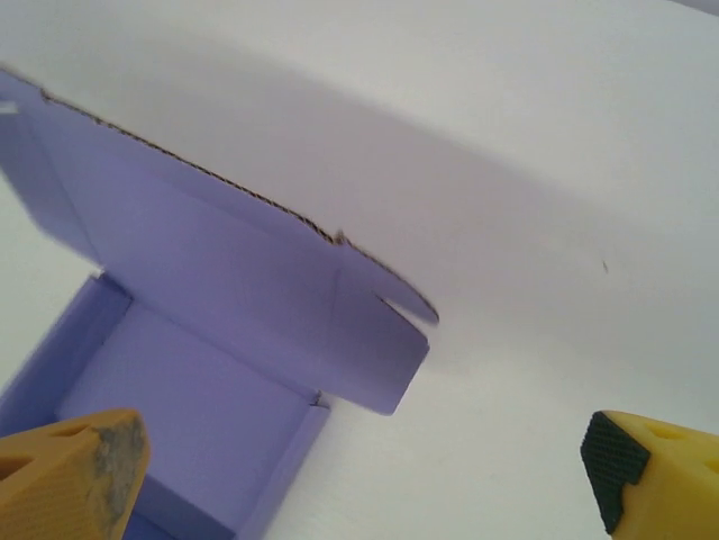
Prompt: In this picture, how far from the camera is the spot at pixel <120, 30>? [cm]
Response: 35.9

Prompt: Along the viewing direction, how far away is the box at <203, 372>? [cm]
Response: 26.8

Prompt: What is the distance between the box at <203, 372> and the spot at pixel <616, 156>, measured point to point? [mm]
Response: 311

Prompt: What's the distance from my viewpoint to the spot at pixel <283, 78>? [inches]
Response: 13.3

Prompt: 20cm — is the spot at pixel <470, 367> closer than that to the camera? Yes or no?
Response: No

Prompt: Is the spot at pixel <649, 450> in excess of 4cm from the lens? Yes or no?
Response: Yes

